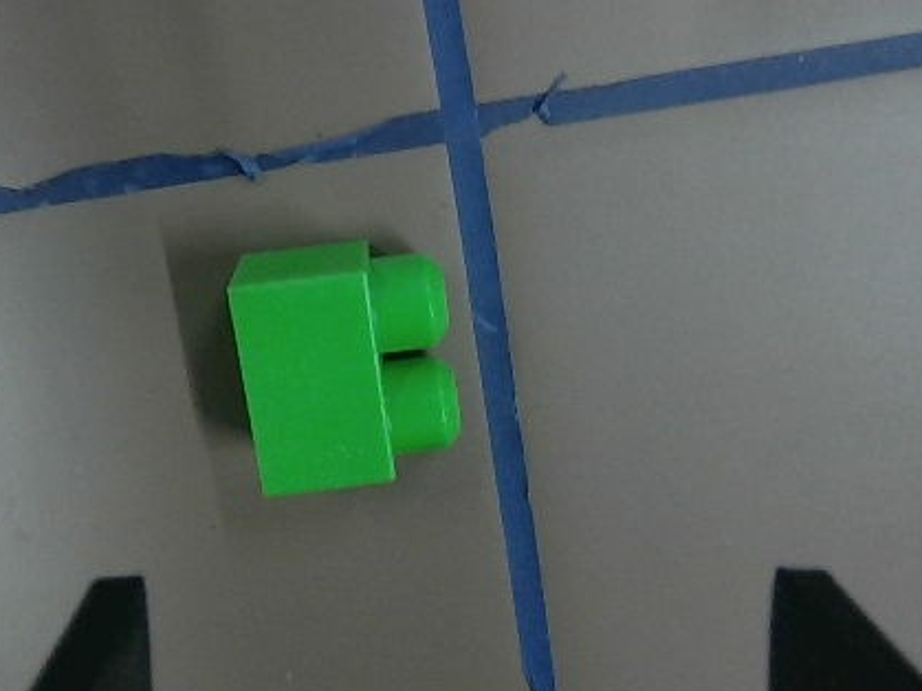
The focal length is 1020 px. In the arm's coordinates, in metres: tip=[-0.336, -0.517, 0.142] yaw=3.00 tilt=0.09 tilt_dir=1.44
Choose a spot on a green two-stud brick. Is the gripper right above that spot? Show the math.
Green two-stud brick: at (324, 370)
Going straight down, the gripper lands at: (421, 351)
Offset right in the picture ≈ -0.026 m
Offset up in the picture ≈ -0.003 m
Picture right, in the arm's axes = (cos(yaw), sin(yaw)) = (cos(3.00), sin(3.00)) = (-0.990, 0.141)
Picture up, in the arm's axes = (-sin(yaw), cos(yaw)) = (-0.141, -0.990)
Move = offset right · picture right + offset up · picture up = -0.026 · (-0.990, 0.141) + (-0.003) · (-0.141, -0.990) = (0.026, -0.001) m
Goal = tip + move = (-0.336, -0.517) + (0.026, -0.001) = (-0.310, -0.518) m
Length of the move = √(0.026² + (-0.001)²) = 0.026 m
Lined up (within 0.02 m)? 0.026 ≥ 0.02, so no
